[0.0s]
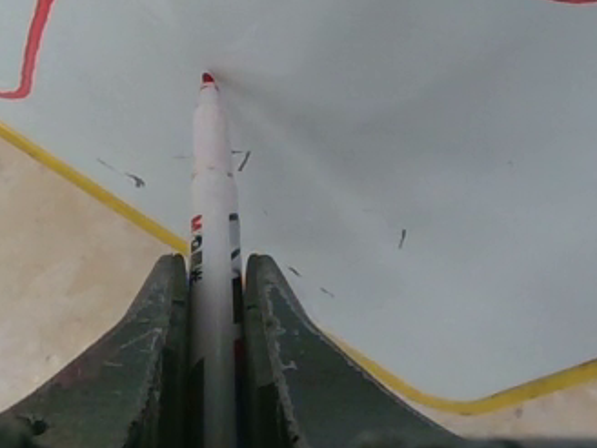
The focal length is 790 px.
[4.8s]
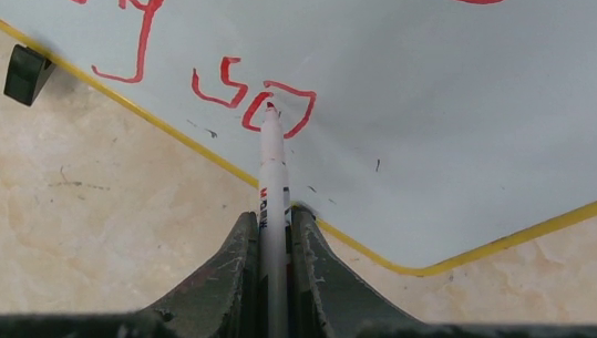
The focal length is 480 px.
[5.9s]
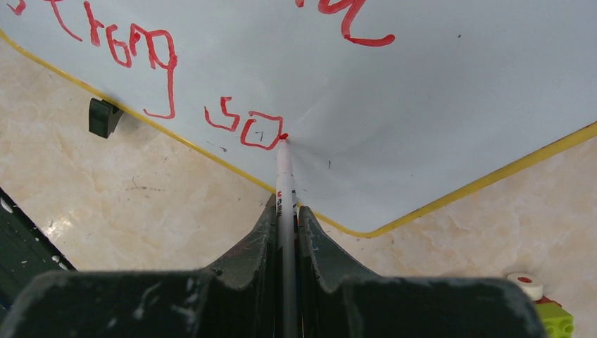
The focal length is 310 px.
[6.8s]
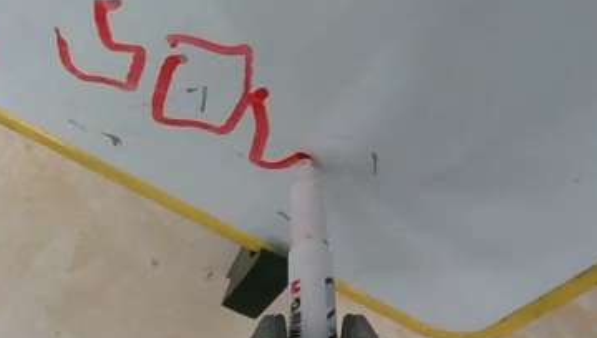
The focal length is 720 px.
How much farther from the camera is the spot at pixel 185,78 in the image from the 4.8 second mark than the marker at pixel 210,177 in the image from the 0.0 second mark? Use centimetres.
4.5 cm
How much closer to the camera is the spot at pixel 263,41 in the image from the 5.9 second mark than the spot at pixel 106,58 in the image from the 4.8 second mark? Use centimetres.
7.2 cm
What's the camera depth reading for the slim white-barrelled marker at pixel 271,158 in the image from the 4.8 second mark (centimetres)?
approx. 15.9 cm
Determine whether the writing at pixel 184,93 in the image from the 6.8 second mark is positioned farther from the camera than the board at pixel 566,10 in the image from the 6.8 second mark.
yes
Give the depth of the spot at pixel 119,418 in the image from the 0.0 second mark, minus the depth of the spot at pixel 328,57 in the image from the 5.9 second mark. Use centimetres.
-5.5 cm
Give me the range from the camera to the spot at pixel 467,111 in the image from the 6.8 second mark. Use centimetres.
approx. 15.3 cm
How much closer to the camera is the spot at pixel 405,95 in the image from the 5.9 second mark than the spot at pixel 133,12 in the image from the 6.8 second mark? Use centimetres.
3.8 cm
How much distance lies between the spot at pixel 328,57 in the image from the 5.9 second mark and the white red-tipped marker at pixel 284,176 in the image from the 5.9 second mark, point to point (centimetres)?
approx. 6.0 cm
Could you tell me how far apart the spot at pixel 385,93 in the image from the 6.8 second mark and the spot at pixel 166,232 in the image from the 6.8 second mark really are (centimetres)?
approx. 12.0 cm
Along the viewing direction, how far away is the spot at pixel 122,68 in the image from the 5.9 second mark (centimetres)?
approx. 18.4 cm
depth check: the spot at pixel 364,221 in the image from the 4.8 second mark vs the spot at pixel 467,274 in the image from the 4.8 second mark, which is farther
the spot at pixel 467,274 in the image from the 4.8 second mark
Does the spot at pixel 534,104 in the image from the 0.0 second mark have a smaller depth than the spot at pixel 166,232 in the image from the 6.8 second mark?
yes
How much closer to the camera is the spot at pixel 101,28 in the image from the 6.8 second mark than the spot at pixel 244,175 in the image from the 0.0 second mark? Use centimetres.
3.3 cm
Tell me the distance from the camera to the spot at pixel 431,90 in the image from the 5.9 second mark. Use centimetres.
approx. 12.4 cm
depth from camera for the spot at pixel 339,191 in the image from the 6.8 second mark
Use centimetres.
approx. 19.0 cm
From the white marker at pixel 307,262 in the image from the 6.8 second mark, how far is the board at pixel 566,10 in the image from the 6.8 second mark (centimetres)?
approx. 6.9 cm
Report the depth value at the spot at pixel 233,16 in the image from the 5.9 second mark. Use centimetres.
approx. 12.9 cm
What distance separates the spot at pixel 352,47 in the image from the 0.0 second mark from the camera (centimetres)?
approx. 16.3 cm
